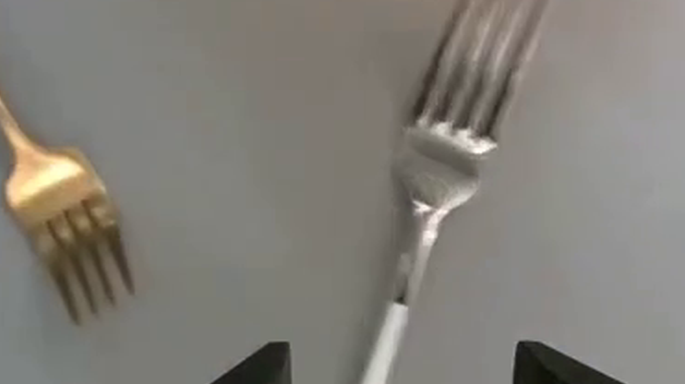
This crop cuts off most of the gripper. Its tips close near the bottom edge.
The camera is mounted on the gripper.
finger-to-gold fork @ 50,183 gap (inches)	4.7
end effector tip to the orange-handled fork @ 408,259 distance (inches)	2.8
